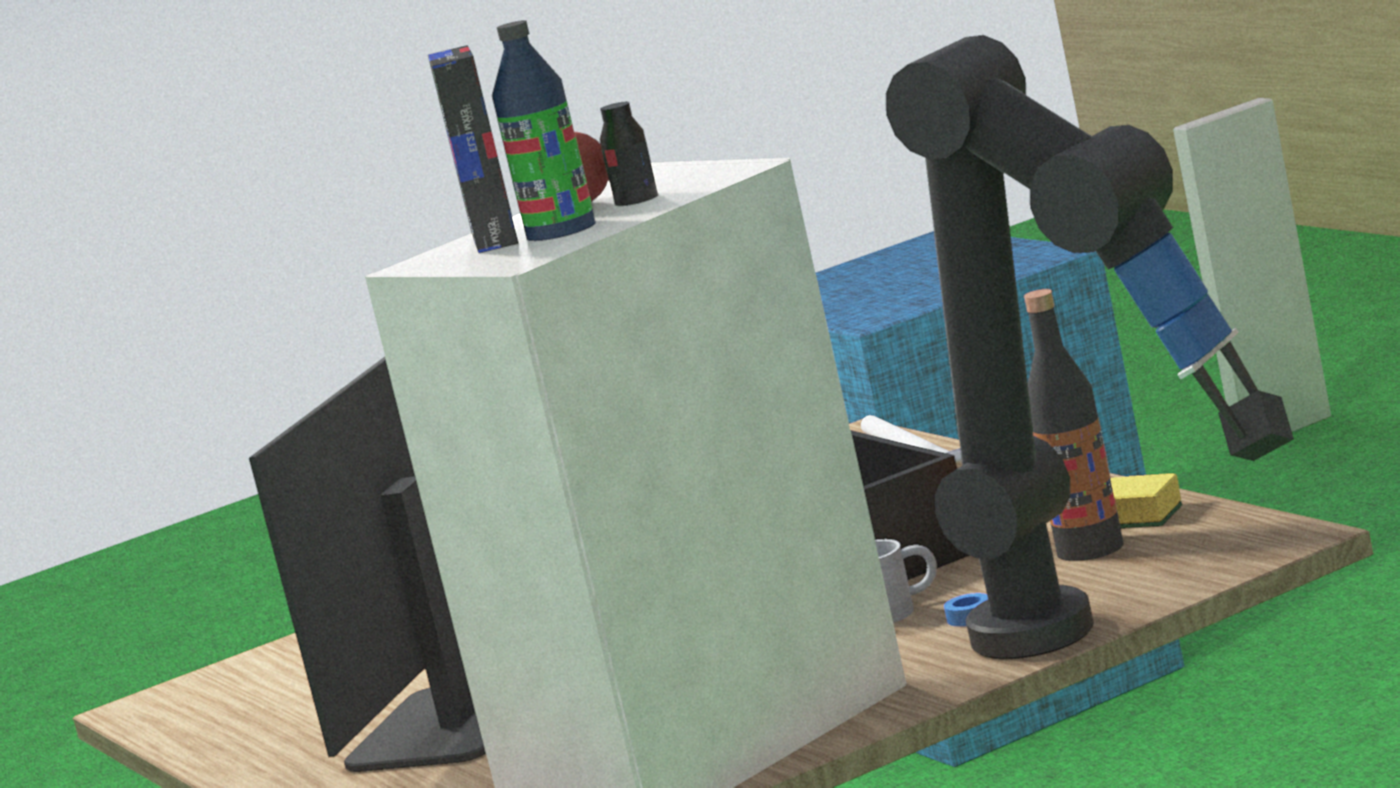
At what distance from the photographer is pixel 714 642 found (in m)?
3.401

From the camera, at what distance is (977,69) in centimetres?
344.1

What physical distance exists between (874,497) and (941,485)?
313 mm

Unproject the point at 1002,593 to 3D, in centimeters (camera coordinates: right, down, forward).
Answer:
(31.5, 20.7, 360.9)

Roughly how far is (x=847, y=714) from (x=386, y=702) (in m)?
0.496

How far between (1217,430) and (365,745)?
150.76 inches

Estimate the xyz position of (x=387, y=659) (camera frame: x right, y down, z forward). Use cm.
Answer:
(-33.1, 28.1, 367.1)

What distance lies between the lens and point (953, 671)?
11.826 ft

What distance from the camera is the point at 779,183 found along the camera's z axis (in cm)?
345.0

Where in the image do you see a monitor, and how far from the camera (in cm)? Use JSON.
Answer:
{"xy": [365, 581], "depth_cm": 364.6}

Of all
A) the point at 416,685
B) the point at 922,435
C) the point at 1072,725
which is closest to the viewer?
the point at 416,685

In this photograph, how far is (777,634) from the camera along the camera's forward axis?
3462 mm

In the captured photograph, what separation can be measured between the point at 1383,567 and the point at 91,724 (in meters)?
2.907

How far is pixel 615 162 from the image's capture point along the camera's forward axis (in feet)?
11.178

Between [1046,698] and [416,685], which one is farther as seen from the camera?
[1046,698]

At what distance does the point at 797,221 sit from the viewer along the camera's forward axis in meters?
3.469

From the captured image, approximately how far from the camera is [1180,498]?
3.963m

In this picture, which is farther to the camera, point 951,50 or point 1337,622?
point 1337,622
